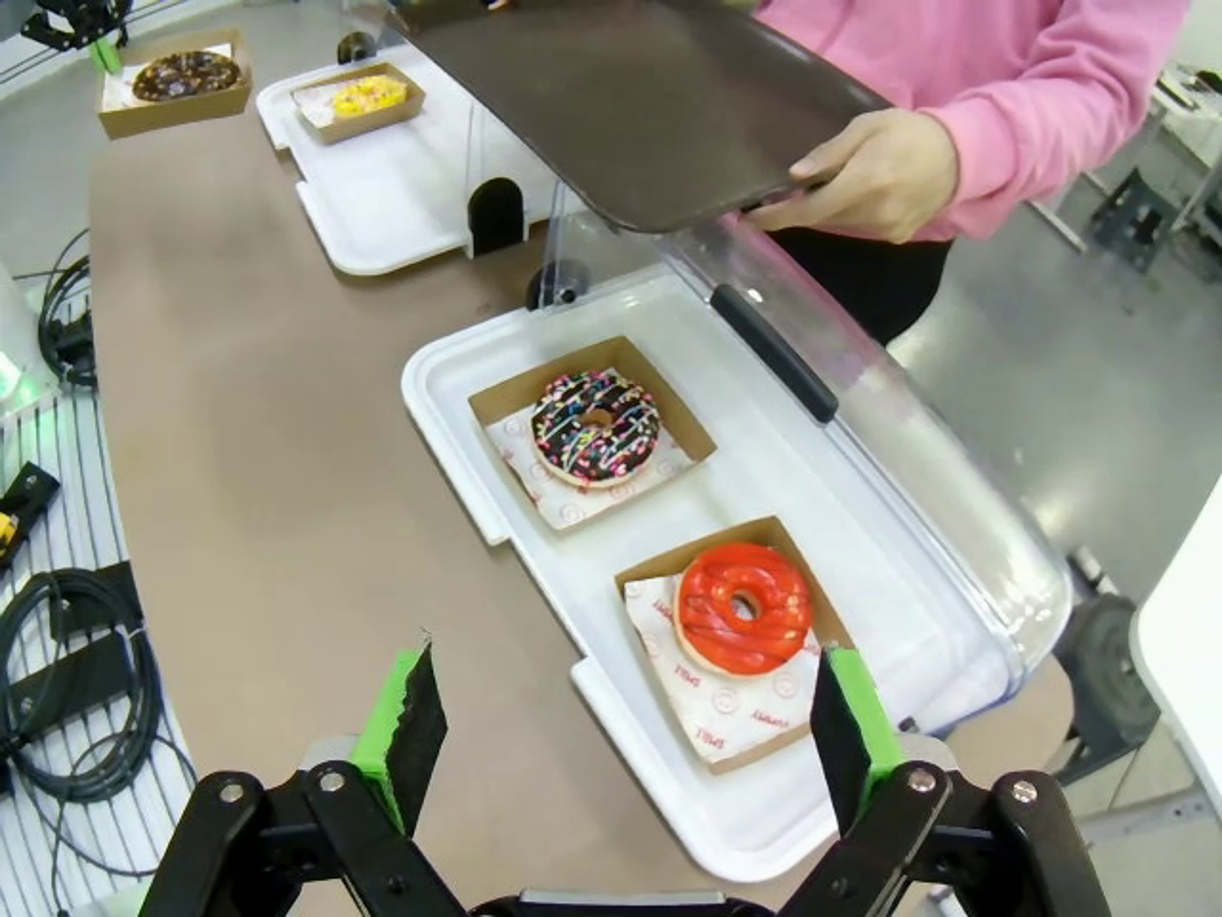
Q: The sprinkled donut @ <596, 425> width? Answer in a sentence.
A: Edge to edge, the sprinkled donut @ <596, 425> spans 9.3 centimeters.
Q: Estimate how far from the lens the red donut @ <753, 635> is. Answer in a sentence.
A: The camera is separated from the red donut @ <753, 635> by 42.9 centimeters.
